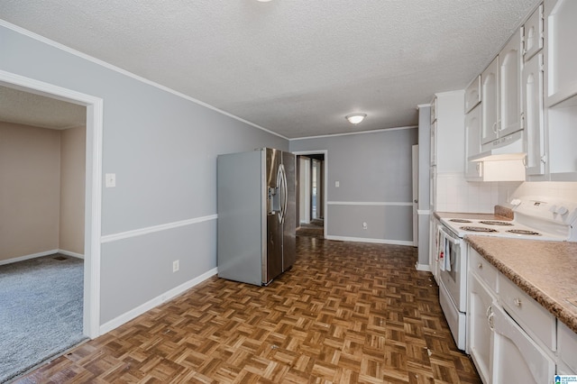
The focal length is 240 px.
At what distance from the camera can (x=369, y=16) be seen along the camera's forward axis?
1.55 meters

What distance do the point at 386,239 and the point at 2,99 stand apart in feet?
20.0

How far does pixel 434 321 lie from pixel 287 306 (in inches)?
53.2

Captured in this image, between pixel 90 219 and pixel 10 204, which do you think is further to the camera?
pixel 10 204

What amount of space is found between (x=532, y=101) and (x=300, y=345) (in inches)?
89.2

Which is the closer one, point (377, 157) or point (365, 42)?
point (365, 42)

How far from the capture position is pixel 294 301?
260 centimetres

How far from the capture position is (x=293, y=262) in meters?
3.66

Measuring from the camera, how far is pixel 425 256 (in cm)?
340

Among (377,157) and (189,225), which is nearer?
(189,225)

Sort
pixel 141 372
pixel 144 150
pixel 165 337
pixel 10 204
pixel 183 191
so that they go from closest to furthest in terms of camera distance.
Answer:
pixel 141 372 < pixel 165 337 < pixel 144 150 < pixel 183 191 < pixel 10 204

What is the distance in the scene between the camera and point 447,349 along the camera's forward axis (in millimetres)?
1825

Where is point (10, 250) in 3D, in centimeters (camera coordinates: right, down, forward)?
(-443, 93, 390)

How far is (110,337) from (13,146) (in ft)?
13.1

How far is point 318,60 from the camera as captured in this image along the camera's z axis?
6.97 ft

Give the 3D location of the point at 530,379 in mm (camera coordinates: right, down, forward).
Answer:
(897, 696, 907)

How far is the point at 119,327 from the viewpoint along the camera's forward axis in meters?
2.17

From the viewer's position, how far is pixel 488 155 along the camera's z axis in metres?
1.98

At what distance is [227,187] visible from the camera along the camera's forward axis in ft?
10.6

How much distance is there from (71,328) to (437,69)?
403cm

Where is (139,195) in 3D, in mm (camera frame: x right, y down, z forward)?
(-1455, 31, 2389)

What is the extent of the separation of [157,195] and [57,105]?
2.02 meters

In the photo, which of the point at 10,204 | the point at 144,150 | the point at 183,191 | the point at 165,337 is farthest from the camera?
the point at 10,204
